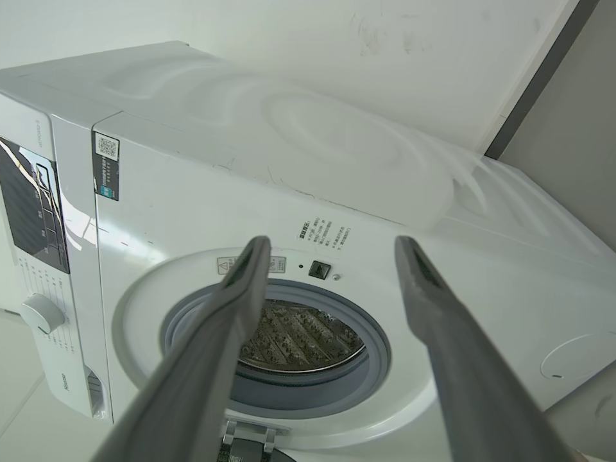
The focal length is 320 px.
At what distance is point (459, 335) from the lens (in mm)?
71

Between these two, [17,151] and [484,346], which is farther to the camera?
[17,151]

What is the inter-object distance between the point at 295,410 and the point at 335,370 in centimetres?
10.4

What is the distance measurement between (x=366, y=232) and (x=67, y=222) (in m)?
0.32

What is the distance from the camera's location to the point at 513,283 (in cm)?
34.3

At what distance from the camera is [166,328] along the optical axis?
1.508 feet

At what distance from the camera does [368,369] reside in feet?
1.68

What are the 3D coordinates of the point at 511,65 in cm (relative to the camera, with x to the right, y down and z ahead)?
(49.8, -40.8, 72.7)

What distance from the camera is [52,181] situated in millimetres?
322

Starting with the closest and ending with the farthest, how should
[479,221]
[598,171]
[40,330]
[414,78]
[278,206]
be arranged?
1. [278,206]
2. [479,221]
3. [40,330]
4. [598,171]
5. [414,78]

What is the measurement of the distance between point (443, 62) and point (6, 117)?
819 millimetres

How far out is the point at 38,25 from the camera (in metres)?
0.79

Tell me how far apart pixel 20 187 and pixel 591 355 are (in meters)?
0.74

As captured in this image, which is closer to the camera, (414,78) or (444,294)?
(444,294)

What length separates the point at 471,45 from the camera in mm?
713

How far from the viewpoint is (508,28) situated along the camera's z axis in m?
0.68

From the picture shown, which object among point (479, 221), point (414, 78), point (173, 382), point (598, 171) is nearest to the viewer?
point (173, 382)

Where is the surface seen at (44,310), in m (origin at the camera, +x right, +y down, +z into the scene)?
(-0.349, 0.106, 0.427)

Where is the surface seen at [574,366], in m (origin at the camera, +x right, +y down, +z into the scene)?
(0.389, 0.199, 0.426)

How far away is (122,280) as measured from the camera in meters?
0.39

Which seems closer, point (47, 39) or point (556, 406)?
point (556, 406)

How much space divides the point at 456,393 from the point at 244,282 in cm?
5.9

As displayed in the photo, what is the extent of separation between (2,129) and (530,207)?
720 mm
